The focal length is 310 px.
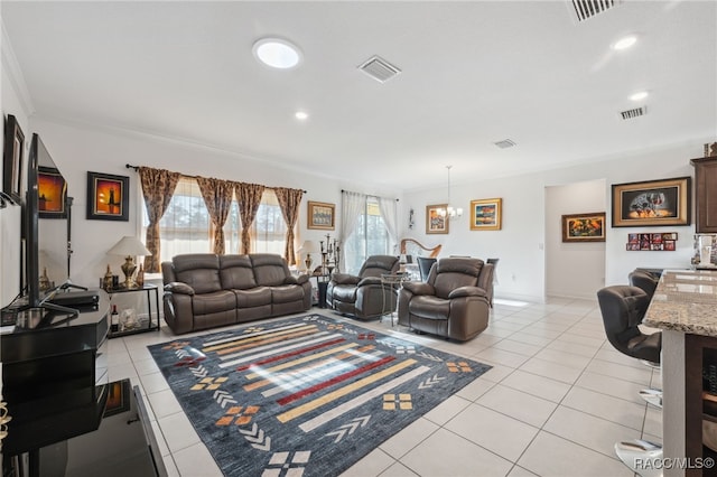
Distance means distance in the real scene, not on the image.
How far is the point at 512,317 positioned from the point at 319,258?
3741 mm

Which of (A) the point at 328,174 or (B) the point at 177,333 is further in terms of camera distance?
(A) the point at 328,174

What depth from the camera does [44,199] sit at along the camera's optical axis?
2018 mm

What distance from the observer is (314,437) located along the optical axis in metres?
1.91

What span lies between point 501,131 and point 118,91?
4464mm

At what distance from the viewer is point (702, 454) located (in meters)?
0.99

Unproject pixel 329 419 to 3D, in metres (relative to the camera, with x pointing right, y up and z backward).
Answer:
(-0.19, -1.21, -2.10)

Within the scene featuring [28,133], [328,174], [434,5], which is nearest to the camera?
[434,5]

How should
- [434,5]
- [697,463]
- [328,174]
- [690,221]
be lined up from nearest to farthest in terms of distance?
[697,463], [434,5], [690,221], [328,174]

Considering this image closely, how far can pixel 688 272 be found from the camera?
2.95m

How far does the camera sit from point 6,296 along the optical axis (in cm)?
263

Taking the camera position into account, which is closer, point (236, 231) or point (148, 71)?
point (148, 71)

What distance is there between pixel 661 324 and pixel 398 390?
6.23ft

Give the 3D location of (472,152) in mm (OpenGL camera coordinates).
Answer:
(1877, 1415, -5184)

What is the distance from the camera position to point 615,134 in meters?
4.33

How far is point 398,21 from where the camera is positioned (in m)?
2.14

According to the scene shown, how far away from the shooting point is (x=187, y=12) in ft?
6.83

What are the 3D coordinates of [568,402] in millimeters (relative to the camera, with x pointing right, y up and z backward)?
(1551, -1212, -2318)

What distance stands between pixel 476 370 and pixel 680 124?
13.5 ft

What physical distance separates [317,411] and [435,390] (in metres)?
0.96

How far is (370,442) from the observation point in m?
1.86

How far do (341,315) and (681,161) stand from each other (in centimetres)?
564

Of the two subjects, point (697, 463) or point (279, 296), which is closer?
point (697, 463)
